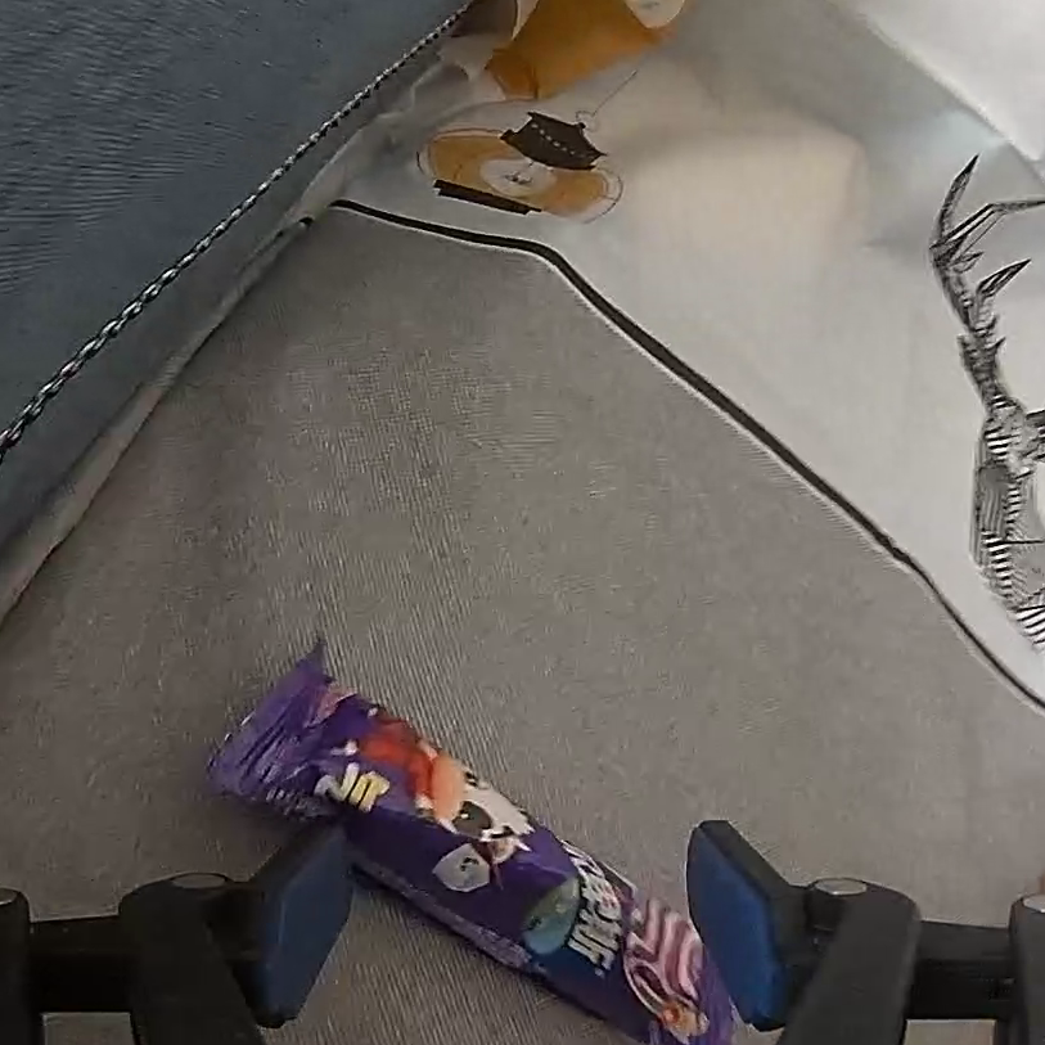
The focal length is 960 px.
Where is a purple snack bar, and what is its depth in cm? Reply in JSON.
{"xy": [314, 746], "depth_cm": 16.4}
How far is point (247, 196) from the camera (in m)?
0.186
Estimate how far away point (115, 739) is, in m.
0.171
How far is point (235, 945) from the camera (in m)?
0.091
